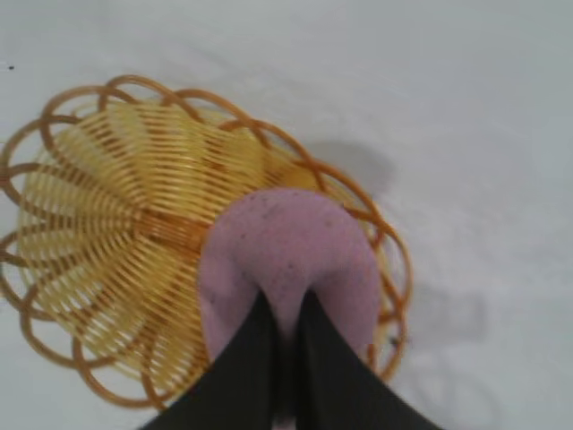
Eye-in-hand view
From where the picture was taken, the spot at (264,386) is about 3.1 inches away.
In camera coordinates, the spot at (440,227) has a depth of 8.0 inches.
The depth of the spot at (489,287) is 7.9 inches.
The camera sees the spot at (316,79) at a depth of 8.2 inches.
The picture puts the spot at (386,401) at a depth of 2.9 inches.
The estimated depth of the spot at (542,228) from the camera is 7.9 inches.
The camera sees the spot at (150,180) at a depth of 7.4 inches.
